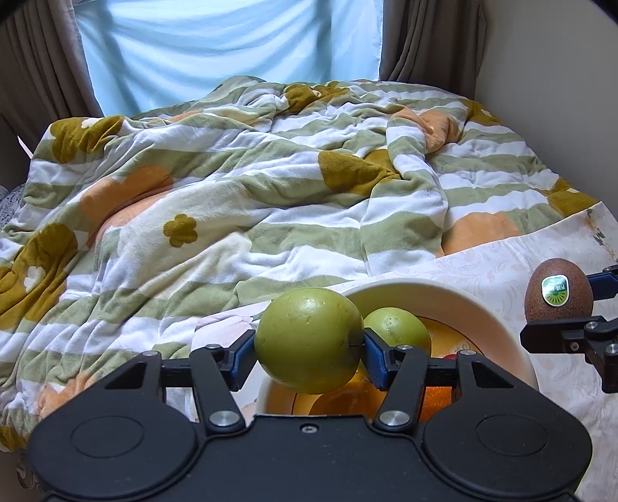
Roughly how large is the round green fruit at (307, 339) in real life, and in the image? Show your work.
Physical size ≈ 4.7 cm
Edges: (256, 329), (361, 350)
Apparent size = sqrt((361 - 256)^2 + (350 - 329)^2) = 107 px
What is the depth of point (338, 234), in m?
0.501
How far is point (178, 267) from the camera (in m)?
0.472
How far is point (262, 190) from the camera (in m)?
0.533
